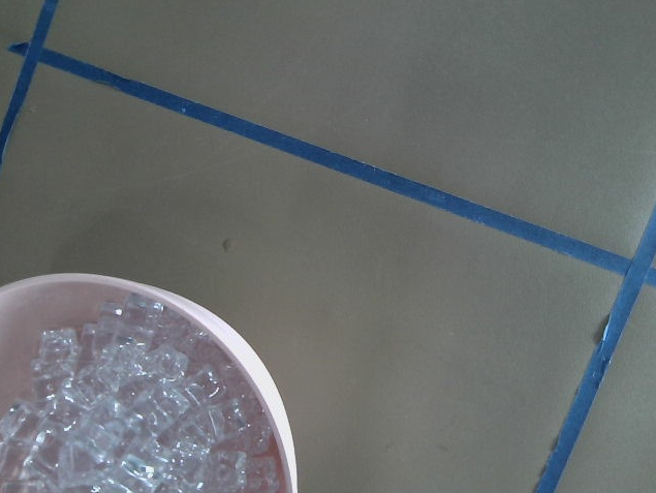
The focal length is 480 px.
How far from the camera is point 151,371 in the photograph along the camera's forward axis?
26.4 cm

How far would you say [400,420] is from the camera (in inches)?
11.46

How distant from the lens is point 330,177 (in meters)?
0.294

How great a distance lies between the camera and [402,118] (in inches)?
11.35

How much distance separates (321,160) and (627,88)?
0.593 ft

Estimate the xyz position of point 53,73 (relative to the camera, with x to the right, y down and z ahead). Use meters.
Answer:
(-0.183, -0.115, 0.316)

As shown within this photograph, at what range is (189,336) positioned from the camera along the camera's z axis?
263 millimetres

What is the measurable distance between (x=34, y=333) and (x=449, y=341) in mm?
240

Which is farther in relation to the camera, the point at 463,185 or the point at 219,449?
the point at 463,185

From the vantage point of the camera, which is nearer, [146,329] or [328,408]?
[146,329]

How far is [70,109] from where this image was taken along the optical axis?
315mm

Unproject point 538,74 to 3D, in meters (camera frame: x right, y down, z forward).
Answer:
(0.123, -0.100, 0.278)

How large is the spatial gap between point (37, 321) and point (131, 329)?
0.174ft

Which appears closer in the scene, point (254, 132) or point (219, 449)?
point (219, 449)

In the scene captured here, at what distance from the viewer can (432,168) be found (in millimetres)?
286

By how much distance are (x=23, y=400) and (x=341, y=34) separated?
0.938 feet

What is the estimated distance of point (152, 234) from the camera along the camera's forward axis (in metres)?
0.310

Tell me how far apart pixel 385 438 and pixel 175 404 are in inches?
4.99

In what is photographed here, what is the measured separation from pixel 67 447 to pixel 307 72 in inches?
10.10

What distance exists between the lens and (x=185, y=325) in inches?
10.34

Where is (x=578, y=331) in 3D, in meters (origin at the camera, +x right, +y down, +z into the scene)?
(0.145, 0.049, 0.277)
